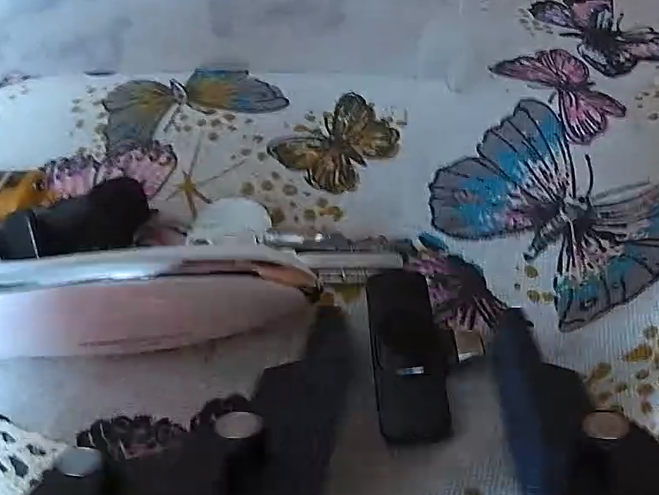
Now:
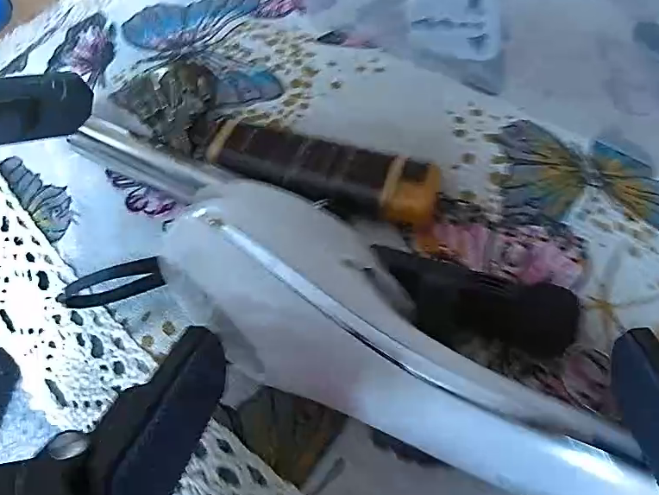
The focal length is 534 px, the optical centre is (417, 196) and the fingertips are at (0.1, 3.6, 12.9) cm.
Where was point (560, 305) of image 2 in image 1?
[119, 192]
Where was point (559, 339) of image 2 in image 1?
[130, 224]
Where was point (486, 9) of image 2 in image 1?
[109, 8]
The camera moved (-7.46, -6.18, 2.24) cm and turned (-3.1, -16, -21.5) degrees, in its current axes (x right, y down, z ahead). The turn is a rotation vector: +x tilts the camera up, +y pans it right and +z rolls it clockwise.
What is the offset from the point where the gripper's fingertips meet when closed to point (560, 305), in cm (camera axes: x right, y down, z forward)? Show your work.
Match in image 1: (119, 192)
Lens distortion: too large to triangulate
Depth ≈ 13.1 cm
Right of the camera ≈ 3.7 cm
Down from the camera ≈ 2.8 cm
Offset = (right, down, depth) − fingertips = (3.7, 2.8, 13.1) − (0.1, 3.6, 12.9) = (3.6, -0.8, 0.2) cm
Between the fingers? maybe
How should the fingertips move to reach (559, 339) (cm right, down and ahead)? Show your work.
Match in image 1: (130, 224)
Lens distortion: too large to triangulate
Depth ≈ 12.8 cm
Right of the camera ≈ 3.6 cm
Down from the camera ≈ 3.6 cm
Offset = (right, down, depth) − fingertips = (3.6, 3.6, 12.8) − (0.1, 3.6, 12.9) = (3.5, 0.0, -0.1) cm
Between the fingers? maybe
